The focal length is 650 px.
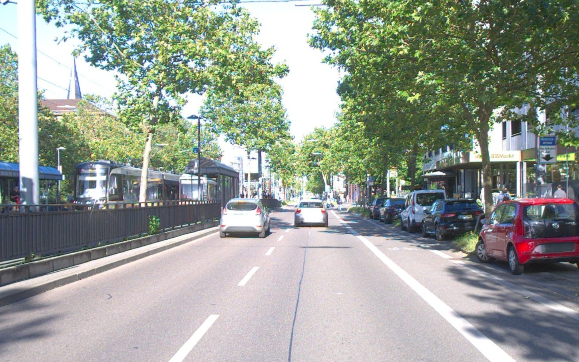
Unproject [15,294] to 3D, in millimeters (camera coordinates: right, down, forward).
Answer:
(-3911, 1546, 9452)

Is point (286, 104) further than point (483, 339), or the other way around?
point (286, 104)

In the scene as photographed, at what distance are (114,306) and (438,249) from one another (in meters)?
11.4

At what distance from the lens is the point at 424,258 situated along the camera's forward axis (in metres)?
15.9

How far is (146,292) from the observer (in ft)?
33.5

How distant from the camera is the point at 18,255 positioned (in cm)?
1094

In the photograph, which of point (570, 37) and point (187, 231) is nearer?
point (570, 37)

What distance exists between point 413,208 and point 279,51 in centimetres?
1001

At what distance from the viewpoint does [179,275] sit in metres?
12.5

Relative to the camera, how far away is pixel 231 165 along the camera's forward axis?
137ft

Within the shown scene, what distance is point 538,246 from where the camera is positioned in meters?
12.5

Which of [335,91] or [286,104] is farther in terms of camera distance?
[286,104]

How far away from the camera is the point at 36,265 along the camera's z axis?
11283 millimetres

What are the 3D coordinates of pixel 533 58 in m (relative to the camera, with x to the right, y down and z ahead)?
(6.09, -2.92, 15.86)

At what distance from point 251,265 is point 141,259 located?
298 cm

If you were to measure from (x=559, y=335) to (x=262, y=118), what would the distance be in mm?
48671

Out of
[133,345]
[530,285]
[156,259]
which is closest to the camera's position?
[133,345]

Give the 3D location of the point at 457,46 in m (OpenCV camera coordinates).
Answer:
(4.46, -3.40, 16.96)

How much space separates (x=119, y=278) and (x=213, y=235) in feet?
41.2

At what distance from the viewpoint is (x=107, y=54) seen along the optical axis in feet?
81.4

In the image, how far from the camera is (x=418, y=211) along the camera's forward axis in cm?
2786

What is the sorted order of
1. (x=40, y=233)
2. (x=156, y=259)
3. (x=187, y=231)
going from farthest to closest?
(x=187, y=231) > (x=156, y=259) > (x=40, y=233)

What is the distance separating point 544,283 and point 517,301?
2.29 metres
